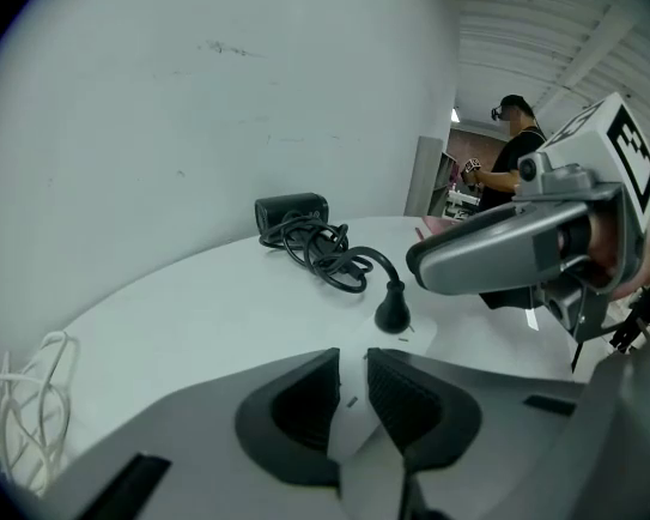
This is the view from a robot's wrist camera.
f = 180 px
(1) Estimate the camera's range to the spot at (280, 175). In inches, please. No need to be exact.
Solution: Approx. 14 in
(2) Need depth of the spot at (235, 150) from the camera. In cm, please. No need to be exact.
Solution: Approx. 26 cm
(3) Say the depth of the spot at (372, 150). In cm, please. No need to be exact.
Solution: Approx. 54 cm
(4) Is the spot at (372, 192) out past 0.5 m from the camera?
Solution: Yes
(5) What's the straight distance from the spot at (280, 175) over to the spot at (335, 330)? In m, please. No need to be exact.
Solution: Approx. 0.31 m
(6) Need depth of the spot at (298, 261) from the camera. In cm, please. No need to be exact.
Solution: Approx. 24 cm
